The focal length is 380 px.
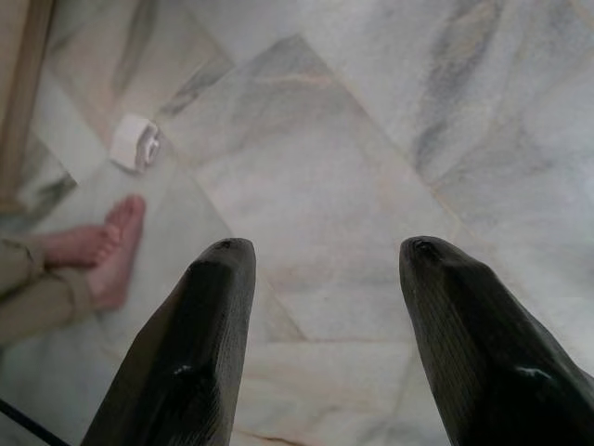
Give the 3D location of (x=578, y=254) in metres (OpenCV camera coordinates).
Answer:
(0.413, 0.044, 0.552)

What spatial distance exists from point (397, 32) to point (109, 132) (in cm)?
60.7

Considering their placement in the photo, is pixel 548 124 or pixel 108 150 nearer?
pixel 548 124

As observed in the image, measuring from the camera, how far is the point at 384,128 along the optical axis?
0.629 meters

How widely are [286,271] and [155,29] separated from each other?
57.2 centimetres

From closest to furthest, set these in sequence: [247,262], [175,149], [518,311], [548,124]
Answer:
[518,311]
[247,262]
[548,124]
[175,149]

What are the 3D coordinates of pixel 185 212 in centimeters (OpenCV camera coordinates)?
(-22.3, -2.3, 73.1)

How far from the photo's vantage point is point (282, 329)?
0.679 metres

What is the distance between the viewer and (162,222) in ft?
2.449

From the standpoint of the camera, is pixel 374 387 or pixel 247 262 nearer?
pixel 247 262

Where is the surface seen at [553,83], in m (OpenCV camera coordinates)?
(0.387, -0.215, 0.567)

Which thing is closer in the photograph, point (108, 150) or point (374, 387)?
point (374, 387)

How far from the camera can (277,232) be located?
67.9 centimetres

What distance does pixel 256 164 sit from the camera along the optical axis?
27.11 inches

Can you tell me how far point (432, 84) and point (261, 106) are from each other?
0.298 m

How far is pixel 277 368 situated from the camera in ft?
2.243

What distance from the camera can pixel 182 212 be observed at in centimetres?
73.3

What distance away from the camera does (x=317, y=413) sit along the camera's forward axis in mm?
664

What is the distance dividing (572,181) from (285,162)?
17.74 inches

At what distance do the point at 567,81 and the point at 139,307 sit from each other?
859 millimetres

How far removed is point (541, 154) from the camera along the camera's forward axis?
568 millimetres

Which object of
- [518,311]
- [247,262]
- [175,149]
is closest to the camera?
[518,311]

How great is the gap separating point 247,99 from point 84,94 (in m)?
0.397
